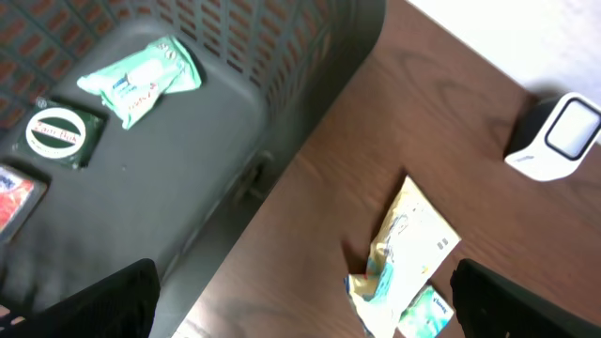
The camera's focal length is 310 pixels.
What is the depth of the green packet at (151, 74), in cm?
36.3
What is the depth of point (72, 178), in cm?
35.2
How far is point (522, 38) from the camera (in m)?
0.471
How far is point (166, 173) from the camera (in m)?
0.374
